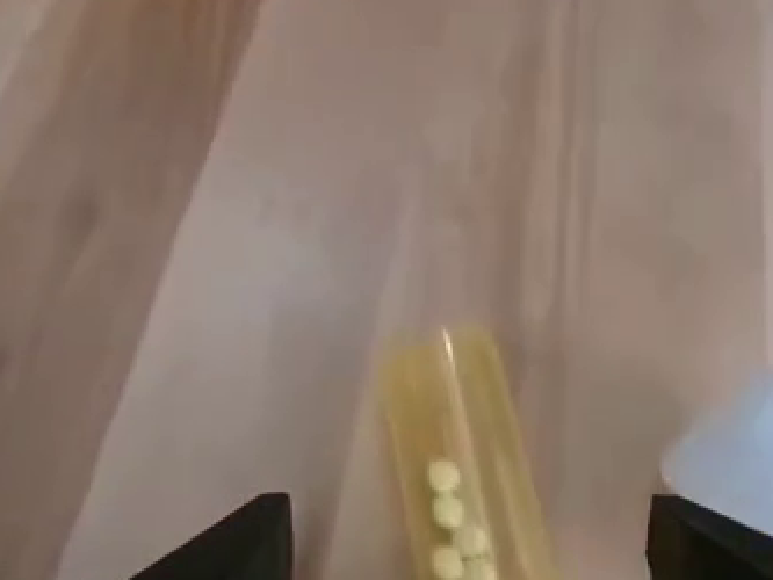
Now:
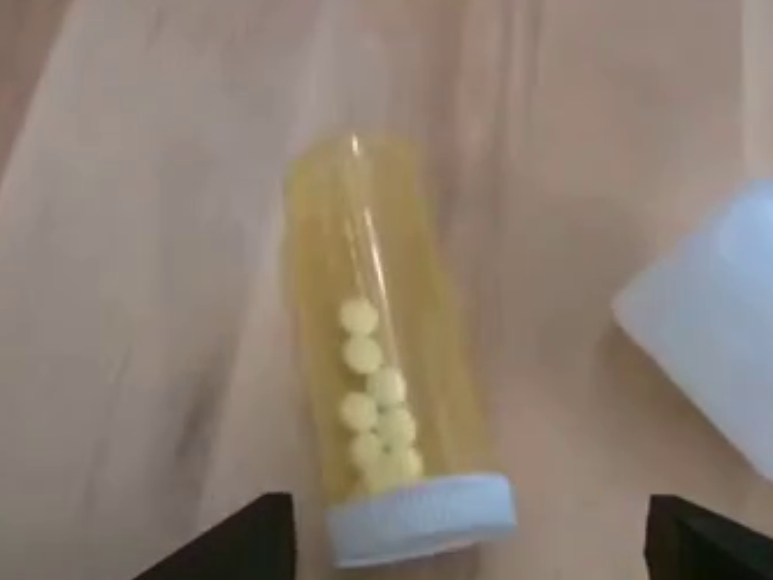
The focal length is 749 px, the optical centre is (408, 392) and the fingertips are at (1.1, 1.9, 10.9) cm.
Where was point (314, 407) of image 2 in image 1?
[411, 561]
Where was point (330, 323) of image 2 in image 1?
[422, 483]
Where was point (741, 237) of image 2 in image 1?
[772, 424]
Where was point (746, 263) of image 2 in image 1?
out of view
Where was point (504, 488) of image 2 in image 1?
out of view
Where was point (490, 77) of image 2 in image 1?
[550, 250]
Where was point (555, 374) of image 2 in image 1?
[612, 526]
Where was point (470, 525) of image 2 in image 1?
out of view
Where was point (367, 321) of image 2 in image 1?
[450, 479]
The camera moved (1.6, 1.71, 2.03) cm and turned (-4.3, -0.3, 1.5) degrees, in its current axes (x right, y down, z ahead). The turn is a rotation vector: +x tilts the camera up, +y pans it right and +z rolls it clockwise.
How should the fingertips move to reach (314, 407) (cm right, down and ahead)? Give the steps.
Match in image 1: (411, 561)
Lens distortion: small
Corrected for the turn = (411, 561) rotated by (4.3, 0.3, -1.5) degrees = (418, 503)
Shift in x = 418 - 314 = 104 px
Pixels from centre = 418 - 408 = 10 px
Depth = (focal length * move right - pixels from centre * move ahead) / shift = (749 * 1.6 - 10 * 2.03) / 104 = (1198.4 - 20.3) / 104 = 1178.1 / 104 = 11.3 cm
Right of the camera = (x - centre x) * depth / focal length = (314 - 408) * 11.3 / 749 = -1.4 cm
Down from the camera = (y - centre y) * depth / focal length = (407 - 392) * 11.3 / 749 = 0.2 cm
From the fingertips = (right, down, depth) - fingertips = (-1.4, 0.2, 11.3) - (1.1, 1.9, 10.9) = (-2.5, -1.7, 0.4) cm
Is that point where the fingertips would close? maybe
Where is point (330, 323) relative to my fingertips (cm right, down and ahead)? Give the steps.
Match in image 1: (422, 483)
Lens distortion: small
Corrected for the turn = (422, 483) rotated by (4.3, 0.3, -1.5) degrees = (427, 426)
Shift in y = 426 - 323 = 103 px
Pixels from centre = 426 - 392 = 34 px
Depth = (focal length * move down - pixels from centre * move ahead) / shift = (749 * 1.71 - 34 * 2.03) / 103 = (1280.79 - 69.02) / 103 = 1211.77 / 103 = 11.8 cm
Right of the camera = (x - centre x) * depth / focal length = (330 - 408) * 11.8 / 749 = -1.2 cm
Down from the camera = (y - centre y) * depth / focal length = (323 - 392) * 11.8 / 749 = -1.1 cm
From the fingertips = (right, down, depth) - fingertips = (-1.2, -1.1, 11.8) - (1.1, 1.9, 10.9) = (-2.3, -3.0, 0.9) cm
Is that point where the fingertips would close? no
